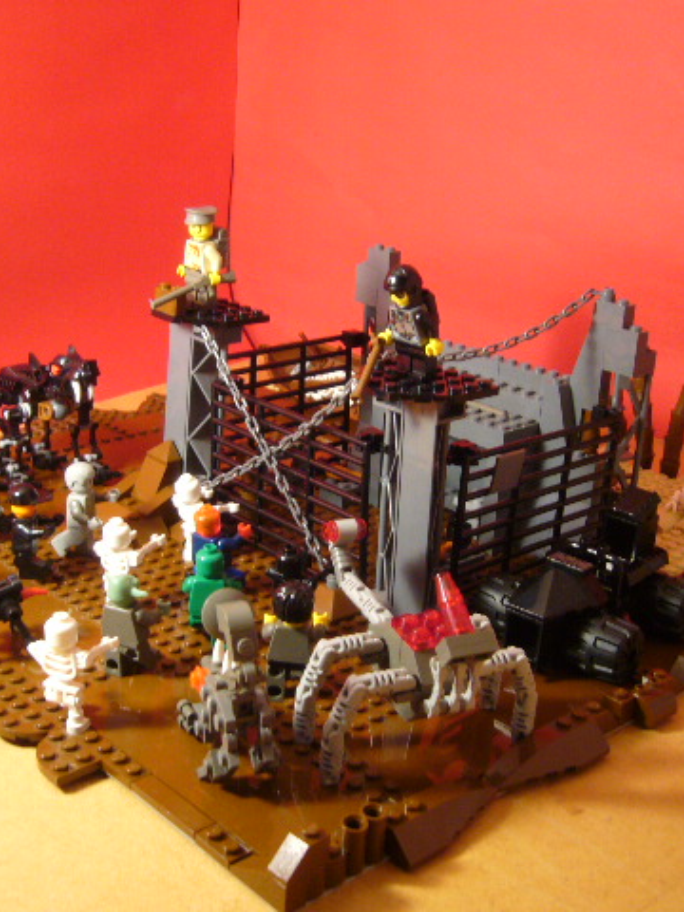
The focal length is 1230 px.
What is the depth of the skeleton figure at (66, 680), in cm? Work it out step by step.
Opposite edges: (105, 636), (69, 735)
Actual size ~ 3.4 cm
Size in pixels = sqrt((105 - 69)**2 + (735 - 636)**2) = 105 px
Depth = focal length * actual size / size in pixels = 1230 * 3.4 / 105 = 39.8 cm
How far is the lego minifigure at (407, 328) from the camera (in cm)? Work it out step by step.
Opposite edges: (415, 269), (403, 376)
Actual size ~ 3.7 cm
Size in pixels = sqrt((415 - 403)**2 + (376 - 269)**2) = 108 px
Depth = focal length * actual size / size in pixels = 1230 * 3.7 / 108 = 42.1 cm
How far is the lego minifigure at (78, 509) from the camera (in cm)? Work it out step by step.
Opposite edges: (83, 460), (64, 558)
Actual size ~ 4.3 cm
Size in pixels = sqrt((83 - 64)**2 + (558 - 460)**2) = 100 px
Depth = focal length * actual size / size in pixels = 1230 * 4.3 / 100 = 52.9 cm
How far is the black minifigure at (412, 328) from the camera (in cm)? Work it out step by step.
Opposite edges: (400, 263), (419, 378)
Actual size ~ 4.0 cm
Size in pixels = sqrt((419 - 400)**2 + (378 - 263)**2) = 117 px
Depth = focal length * actual size / size in pixels = 1230 * 4.0 / 117 = 42.1 cm
